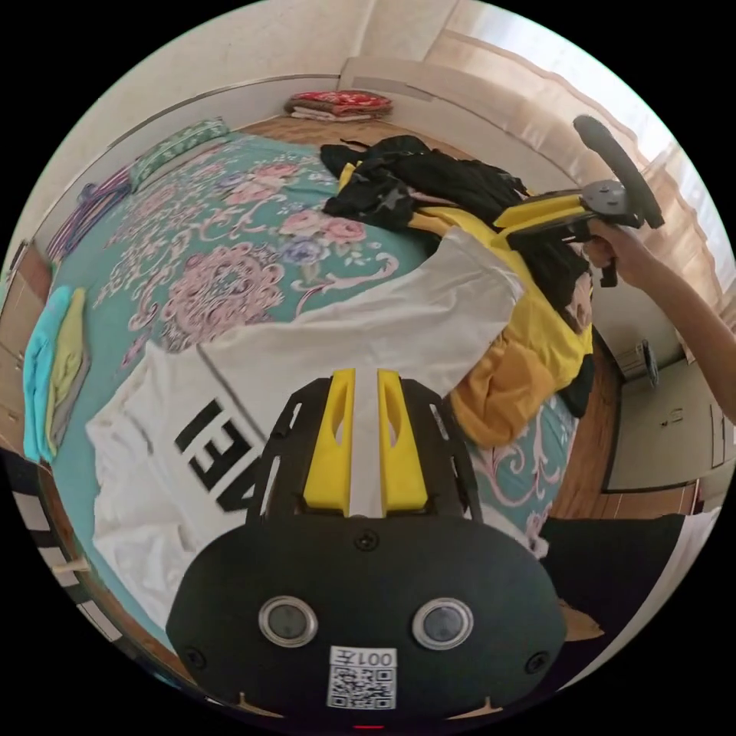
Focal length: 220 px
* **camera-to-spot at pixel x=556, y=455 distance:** 0.313 metres
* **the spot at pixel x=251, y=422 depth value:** 0.263 metres
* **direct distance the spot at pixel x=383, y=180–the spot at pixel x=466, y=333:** 0.469 metres
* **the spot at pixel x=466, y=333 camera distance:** 0.333 metres
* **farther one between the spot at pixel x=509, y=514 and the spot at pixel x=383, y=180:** The spot at pixel x=383, y=180
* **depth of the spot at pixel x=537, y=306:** 0.338 metres
